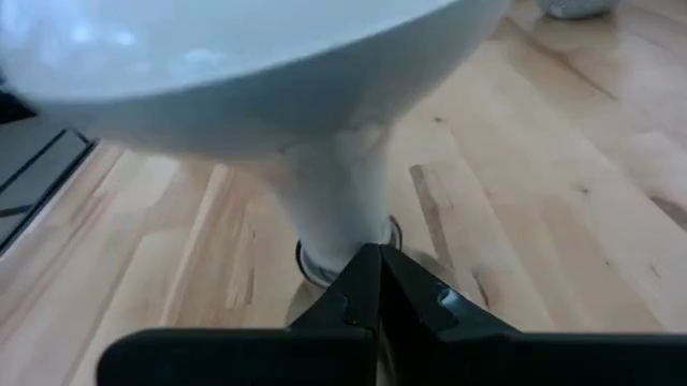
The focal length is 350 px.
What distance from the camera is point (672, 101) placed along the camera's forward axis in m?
0.25

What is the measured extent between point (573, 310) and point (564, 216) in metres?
0.06

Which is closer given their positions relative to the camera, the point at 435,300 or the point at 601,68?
the point at 435,300

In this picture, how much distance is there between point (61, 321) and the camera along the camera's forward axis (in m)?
0.23

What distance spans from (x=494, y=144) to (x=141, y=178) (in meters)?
0.32

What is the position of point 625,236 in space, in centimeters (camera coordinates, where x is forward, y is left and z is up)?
(18.3, -15.1, -2.3)

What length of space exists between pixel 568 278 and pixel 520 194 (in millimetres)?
63

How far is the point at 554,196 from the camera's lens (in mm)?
213

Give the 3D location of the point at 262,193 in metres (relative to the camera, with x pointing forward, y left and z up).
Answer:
(0.279, 0.066, 0.000)

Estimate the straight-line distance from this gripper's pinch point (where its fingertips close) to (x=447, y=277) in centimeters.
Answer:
9.6

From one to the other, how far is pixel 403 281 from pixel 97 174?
15.69 inches

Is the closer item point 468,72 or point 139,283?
point 139,283

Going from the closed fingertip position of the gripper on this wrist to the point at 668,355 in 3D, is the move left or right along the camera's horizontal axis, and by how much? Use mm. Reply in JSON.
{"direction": "right", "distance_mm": 21}

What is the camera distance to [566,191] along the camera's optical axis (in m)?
0.21

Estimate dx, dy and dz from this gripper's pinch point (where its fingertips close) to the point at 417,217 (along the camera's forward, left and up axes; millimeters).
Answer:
(116, -37, 3)

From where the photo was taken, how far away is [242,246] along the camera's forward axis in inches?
9.46

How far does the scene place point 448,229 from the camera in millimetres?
212

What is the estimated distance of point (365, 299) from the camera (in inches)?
2.64

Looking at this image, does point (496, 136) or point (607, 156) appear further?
point (496, 136)

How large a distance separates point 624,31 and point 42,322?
55.5 centimetres

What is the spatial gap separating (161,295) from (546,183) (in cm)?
26.0

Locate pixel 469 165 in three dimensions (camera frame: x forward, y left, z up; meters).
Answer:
(0.250, -0.091, 0.020)

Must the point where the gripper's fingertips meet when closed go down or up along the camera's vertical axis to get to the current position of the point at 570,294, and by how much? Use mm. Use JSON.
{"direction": "down", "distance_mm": 31}

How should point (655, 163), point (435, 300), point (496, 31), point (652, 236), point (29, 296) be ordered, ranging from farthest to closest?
point (496, 31) > point (29, 296) > point (655, 163) > point (652, 236) > point (435, 300)

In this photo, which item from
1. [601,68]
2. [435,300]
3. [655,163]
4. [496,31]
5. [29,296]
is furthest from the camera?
[496,31]

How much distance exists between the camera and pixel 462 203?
0.23 metres

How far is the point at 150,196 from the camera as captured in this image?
1.016 ft
